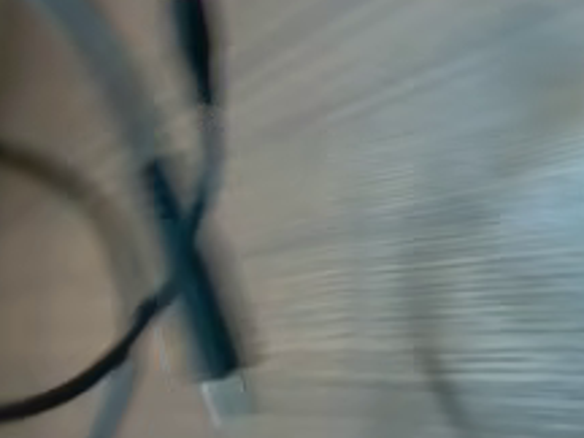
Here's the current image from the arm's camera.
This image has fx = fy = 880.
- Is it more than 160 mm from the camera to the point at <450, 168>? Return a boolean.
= true
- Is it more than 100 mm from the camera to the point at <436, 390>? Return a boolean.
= true
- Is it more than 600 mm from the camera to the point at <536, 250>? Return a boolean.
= false
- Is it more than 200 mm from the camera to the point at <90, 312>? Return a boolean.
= true
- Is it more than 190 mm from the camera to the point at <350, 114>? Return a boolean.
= true
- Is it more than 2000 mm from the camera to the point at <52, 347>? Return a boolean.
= false
